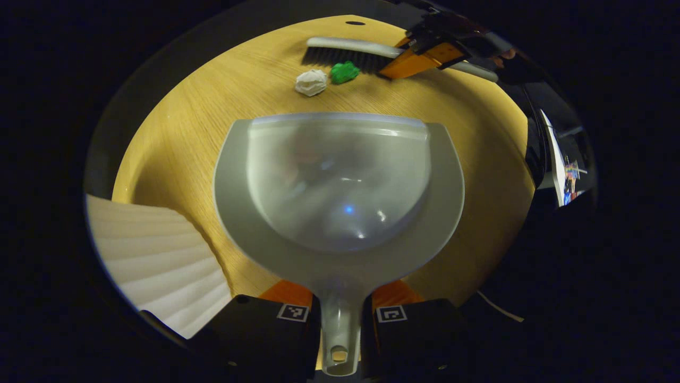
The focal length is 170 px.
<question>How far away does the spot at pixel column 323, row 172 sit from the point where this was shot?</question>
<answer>0.161 m.</answer>
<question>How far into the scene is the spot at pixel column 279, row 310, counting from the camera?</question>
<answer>0.061 m.</answer>
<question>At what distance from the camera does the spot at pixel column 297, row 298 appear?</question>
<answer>0.081 m.</answer>
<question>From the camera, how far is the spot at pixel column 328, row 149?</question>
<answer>0.158 m.</answer>
